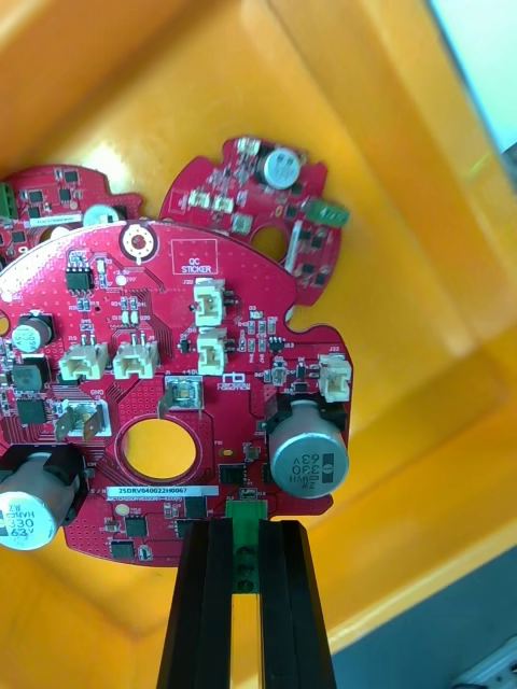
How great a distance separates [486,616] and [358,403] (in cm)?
21.6

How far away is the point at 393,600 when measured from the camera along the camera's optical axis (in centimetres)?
21.2

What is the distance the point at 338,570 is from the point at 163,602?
12.8cm

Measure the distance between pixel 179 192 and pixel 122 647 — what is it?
299mm

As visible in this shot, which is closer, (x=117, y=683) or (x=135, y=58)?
(x=135, y=58)

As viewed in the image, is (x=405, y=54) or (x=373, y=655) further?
(x=373, y=655)

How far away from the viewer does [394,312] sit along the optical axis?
0.763 feet

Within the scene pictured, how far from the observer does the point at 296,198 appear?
0.663 feet

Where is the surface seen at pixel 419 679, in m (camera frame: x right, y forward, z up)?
(0.136, 0.332, -0.274)

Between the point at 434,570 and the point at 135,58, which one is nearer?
the point at 135,58

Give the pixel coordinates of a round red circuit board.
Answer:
(162, 365)

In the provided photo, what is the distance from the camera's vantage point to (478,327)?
0.23 m

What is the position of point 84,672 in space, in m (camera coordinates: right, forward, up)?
(-0.100, 0.256, -0.207)

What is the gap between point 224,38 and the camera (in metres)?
0.18

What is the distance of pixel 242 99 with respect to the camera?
19.3 centimetres

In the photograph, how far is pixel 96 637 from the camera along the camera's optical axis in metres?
0.28

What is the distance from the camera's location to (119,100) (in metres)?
0.19

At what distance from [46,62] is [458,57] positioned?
176 mm
